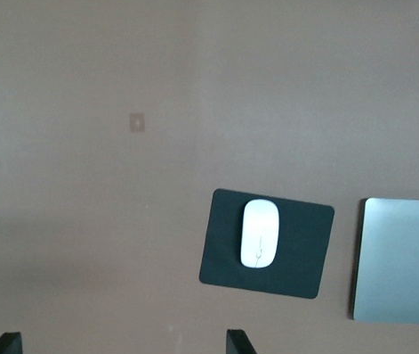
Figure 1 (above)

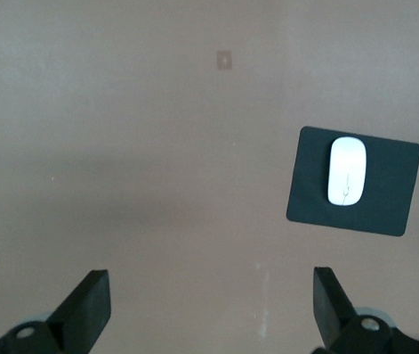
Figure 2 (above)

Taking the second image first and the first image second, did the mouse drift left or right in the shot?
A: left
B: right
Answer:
A
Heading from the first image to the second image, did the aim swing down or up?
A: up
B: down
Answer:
B
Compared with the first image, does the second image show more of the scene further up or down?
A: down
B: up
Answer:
A
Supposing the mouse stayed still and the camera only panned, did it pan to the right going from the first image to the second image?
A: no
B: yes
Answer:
A
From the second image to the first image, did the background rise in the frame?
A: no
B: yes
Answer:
A
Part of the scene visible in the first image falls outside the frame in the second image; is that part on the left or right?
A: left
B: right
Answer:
B
